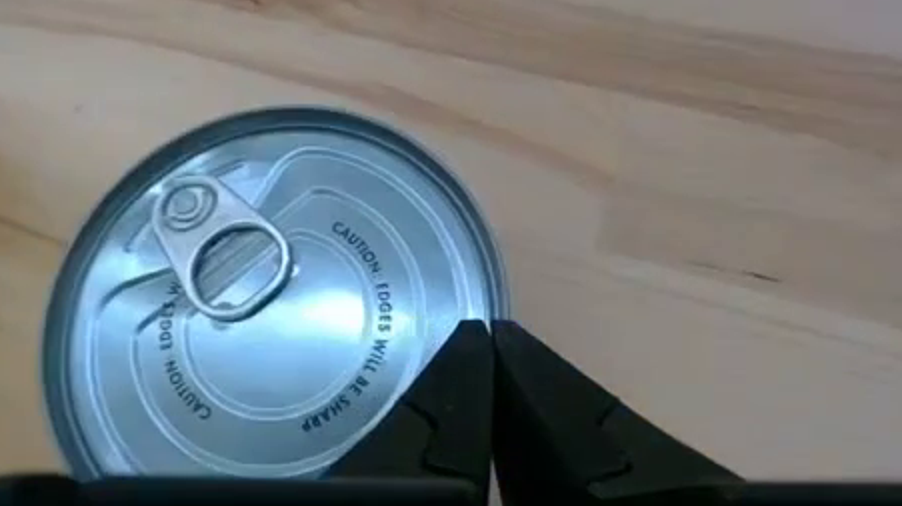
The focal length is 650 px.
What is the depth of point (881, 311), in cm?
14.6
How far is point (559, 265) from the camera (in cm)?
15.5
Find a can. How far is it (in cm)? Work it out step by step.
Position in the image: (281, 265)
Endpoints: (66, 459), (422, 152)
Span in pixels = √((422 - 66)² + (459 - 152)²) = 470 px
Physical span ≈ 9.6 cm
Depth = focal length · physical span / span in pixels = 650 · 9.6 / 470 = 13.3 cm
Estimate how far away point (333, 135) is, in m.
0.15
